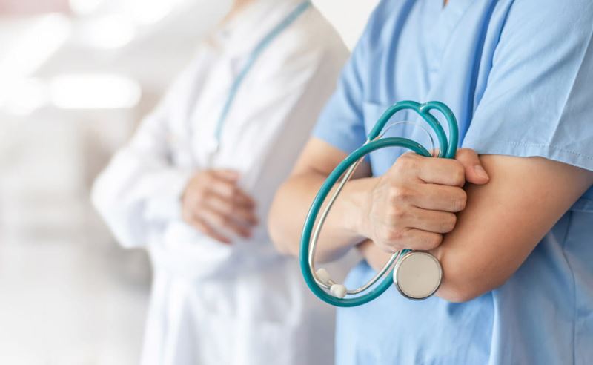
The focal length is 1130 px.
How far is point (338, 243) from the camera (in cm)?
119.1
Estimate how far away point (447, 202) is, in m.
1.027
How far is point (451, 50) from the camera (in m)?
1.132
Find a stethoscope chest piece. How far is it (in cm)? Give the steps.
Location: (417, 274)
Edge pixels: (404, 295), (431, 254)
Size in the image = √((431 - 404)² + (295 - 254)²) = 49 px
True size ≈ 4.5 cm
Distance = focal length · true size / size in the image = 1130 · 4.5 / 49 = 103.8 cm
